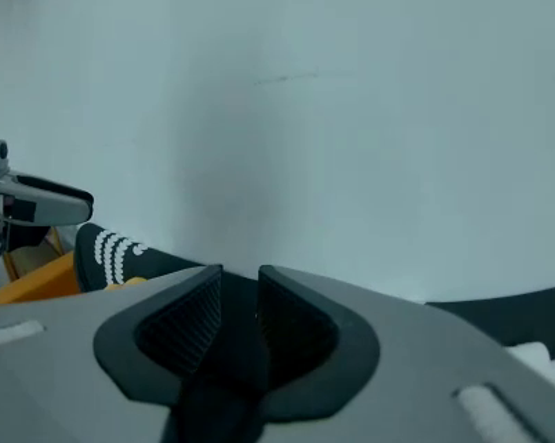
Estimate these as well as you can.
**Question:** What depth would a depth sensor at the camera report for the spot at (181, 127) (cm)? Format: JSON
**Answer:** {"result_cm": 33.4}

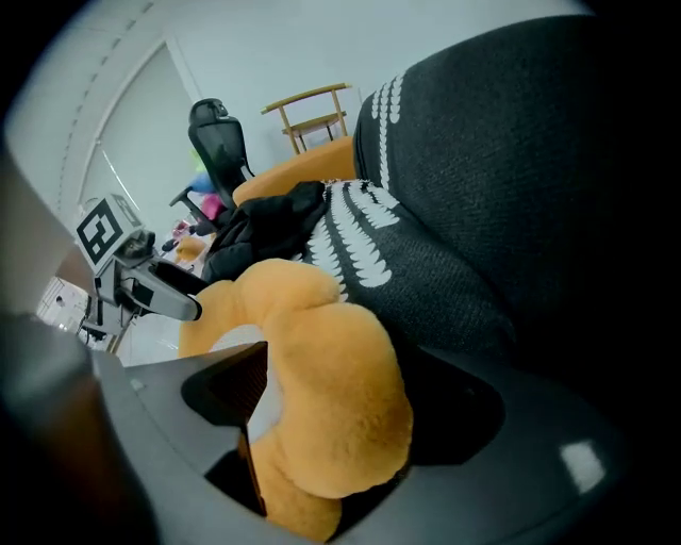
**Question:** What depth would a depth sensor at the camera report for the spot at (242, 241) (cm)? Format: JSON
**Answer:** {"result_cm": 28.3}

